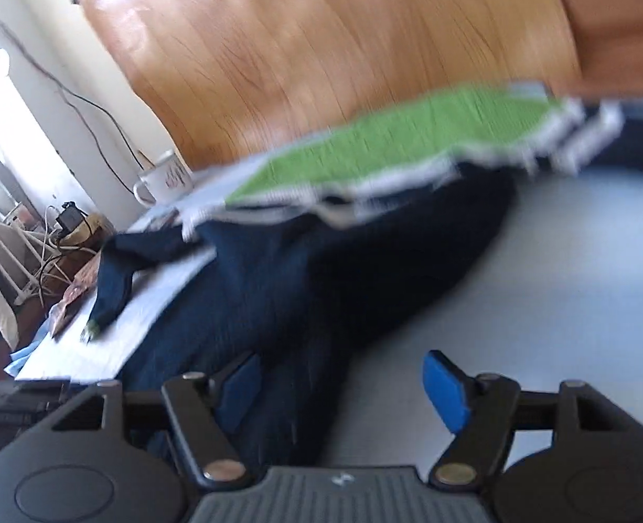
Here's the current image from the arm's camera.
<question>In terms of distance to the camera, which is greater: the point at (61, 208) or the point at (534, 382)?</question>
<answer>It's the point at (61, 208).</answer>
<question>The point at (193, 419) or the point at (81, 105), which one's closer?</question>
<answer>The point at (193, 419) sits closer.</answer>
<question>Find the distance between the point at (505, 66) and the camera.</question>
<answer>It's about 408 mm away.</answer>
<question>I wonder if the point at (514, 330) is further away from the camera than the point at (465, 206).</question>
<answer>No</answer>
